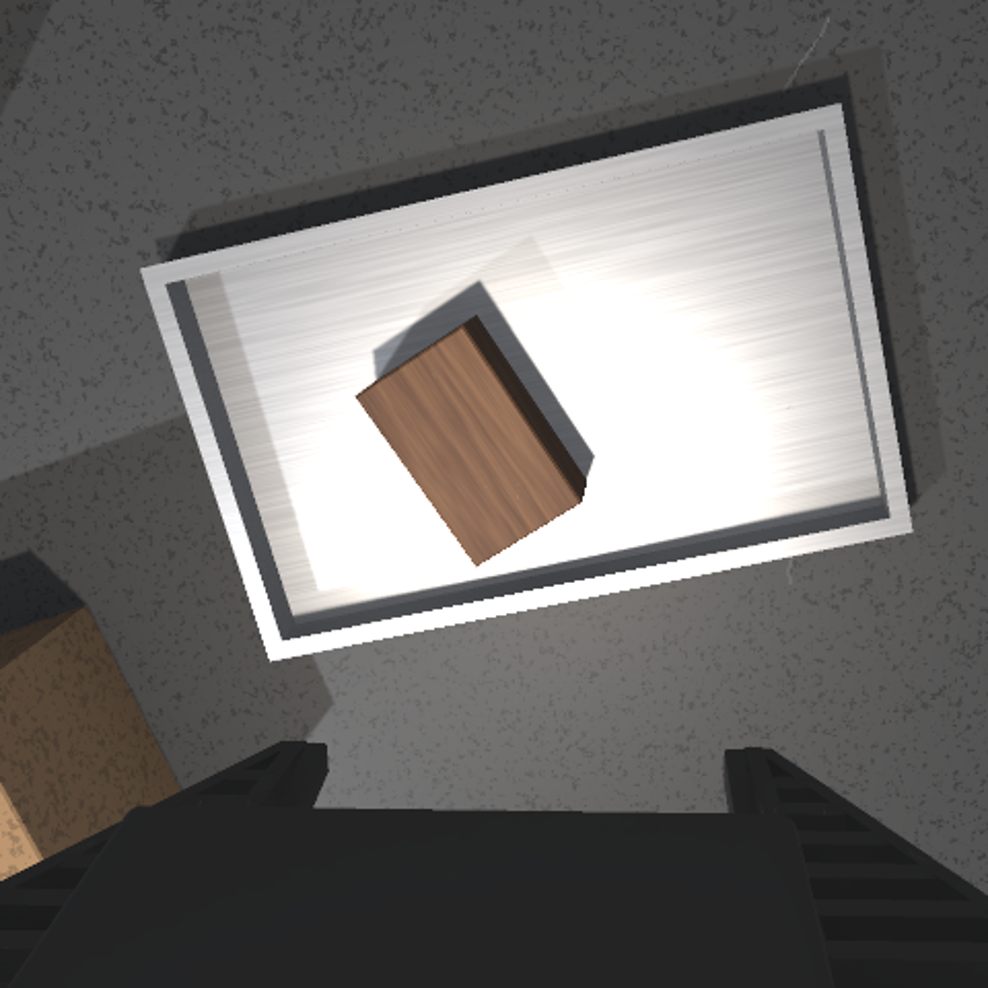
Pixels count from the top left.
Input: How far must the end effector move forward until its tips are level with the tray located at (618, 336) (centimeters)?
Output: 25.3 cm.
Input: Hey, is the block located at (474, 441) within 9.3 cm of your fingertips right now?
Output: Nope.
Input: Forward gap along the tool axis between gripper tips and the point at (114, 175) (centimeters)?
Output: 26.5 cm.
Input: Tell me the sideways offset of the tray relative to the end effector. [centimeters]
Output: Right 1.0 cm.
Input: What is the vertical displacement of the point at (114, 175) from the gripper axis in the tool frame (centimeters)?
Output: Up 4.8 cm.
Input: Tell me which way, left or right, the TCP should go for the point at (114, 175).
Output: Left.
